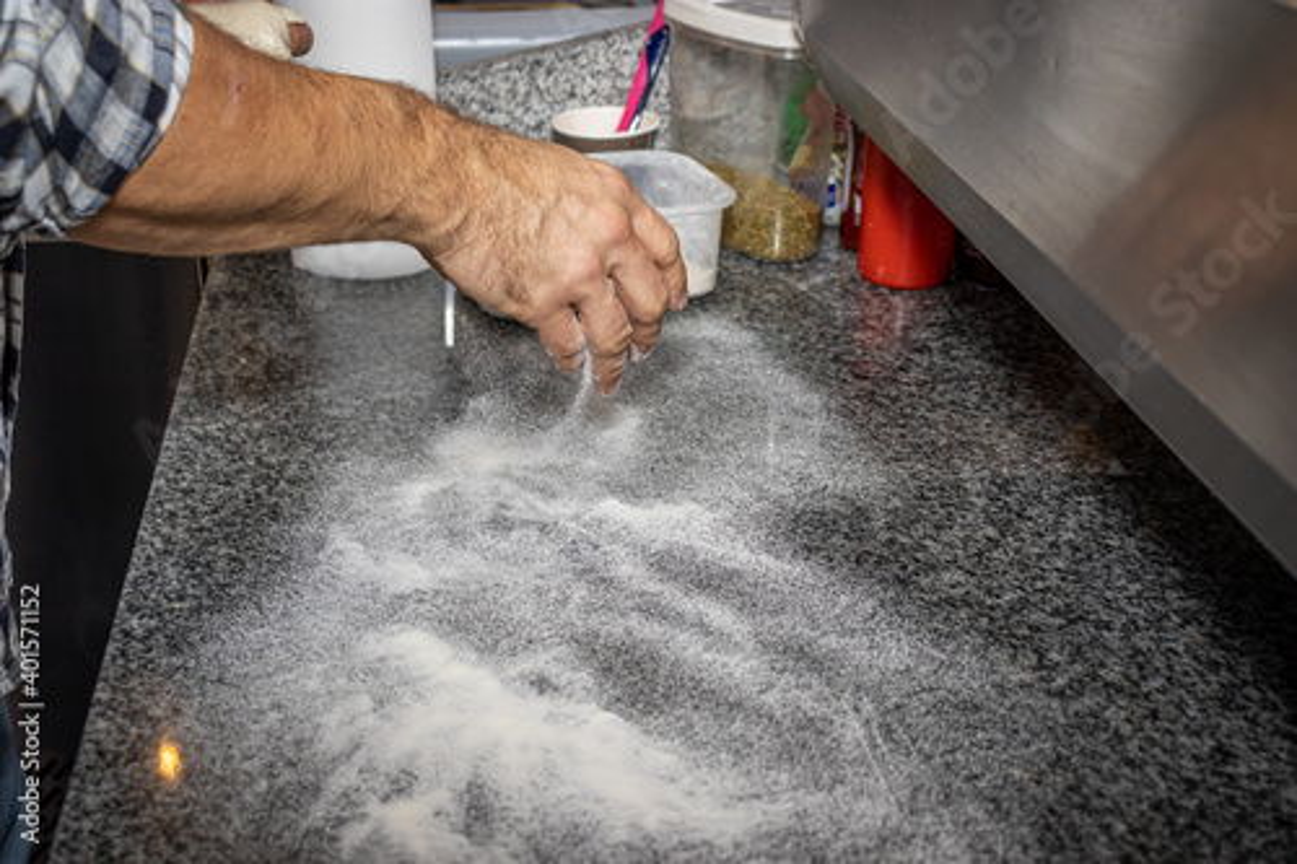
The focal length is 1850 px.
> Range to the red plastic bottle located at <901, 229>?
1.27 m.
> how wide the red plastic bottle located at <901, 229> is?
0.06 m.
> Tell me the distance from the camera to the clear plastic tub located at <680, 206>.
1.24 m.
